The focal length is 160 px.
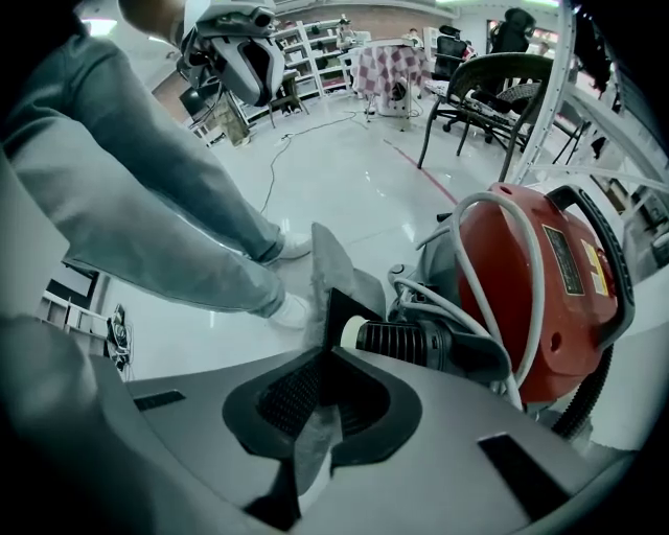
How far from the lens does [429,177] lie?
68.0cm

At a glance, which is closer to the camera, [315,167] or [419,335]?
[419,335]

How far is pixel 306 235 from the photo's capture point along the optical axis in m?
0.630

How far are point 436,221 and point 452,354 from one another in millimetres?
643

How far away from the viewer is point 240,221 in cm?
40.2

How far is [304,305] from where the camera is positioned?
52.8cm

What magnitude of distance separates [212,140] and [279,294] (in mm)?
3399

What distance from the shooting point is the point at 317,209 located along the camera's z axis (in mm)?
739

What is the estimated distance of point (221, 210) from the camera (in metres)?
0.343

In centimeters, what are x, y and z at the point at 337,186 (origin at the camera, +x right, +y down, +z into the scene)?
(2.8, -42.6, 78.2)

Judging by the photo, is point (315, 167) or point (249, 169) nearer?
point (315, 167)

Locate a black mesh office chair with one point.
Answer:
(450, 49)

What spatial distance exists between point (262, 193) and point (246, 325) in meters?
0.778

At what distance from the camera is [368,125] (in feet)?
3.530

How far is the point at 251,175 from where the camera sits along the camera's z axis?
3.493 feet

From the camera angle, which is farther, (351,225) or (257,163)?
(257,163)

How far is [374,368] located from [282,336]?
0.545m

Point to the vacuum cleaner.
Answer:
[544,293]

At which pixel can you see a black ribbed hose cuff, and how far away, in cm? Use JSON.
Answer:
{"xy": [402, 340], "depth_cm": 10.8}

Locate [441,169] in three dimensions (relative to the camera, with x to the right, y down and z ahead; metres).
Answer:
(0.603, -0.536, 0.685)
